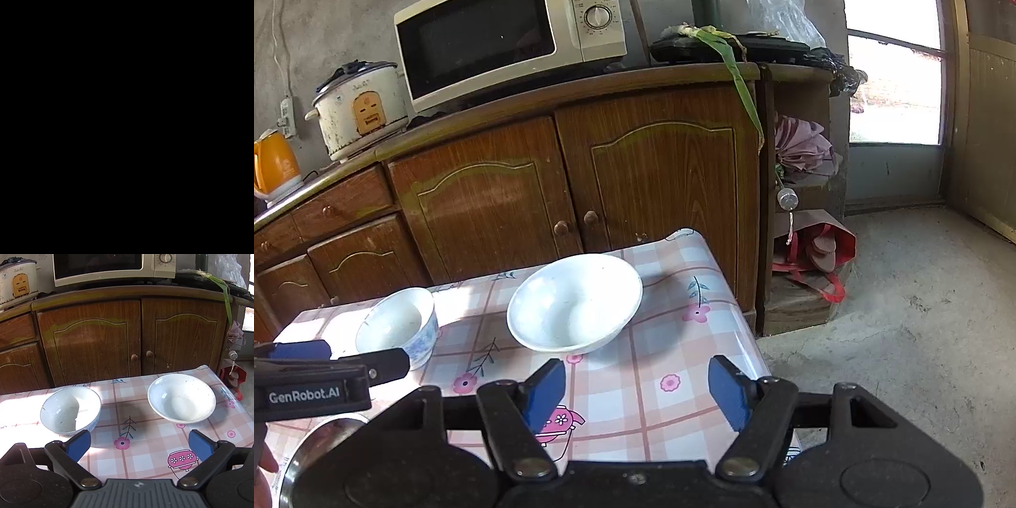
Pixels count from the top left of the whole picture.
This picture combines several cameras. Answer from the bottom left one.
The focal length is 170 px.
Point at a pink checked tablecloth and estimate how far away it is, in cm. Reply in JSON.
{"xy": [145, 449], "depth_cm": 31.7}
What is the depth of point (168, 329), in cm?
59.9
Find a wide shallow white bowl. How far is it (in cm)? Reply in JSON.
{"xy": [181, 398], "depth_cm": 41.3}
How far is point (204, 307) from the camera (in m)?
0.56
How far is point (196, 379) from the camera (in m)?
0.40
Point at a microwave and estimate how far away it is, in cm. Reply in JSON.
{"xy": [113, 259], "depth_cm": 46.2}
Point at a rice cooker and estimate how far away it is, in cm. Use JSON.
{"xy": [14, 284], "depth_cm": 46.5}
